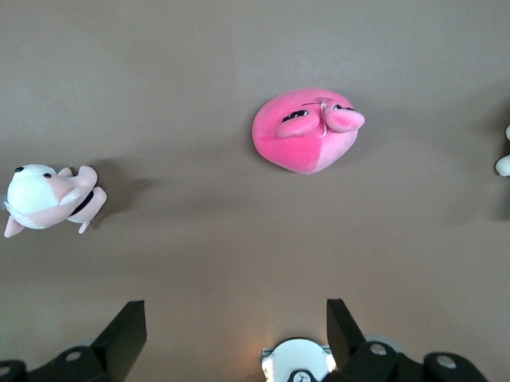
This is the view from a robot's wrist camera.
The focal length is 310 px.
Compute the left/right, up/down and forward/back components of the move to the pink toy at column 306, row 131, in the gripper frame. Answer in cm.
Shift 8.5 centimeters to the right, 11.4 centimeters up and 29.9 centimeters forward.
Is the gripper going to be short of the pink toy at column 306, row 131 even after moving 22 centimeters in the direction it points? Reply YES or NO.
YES
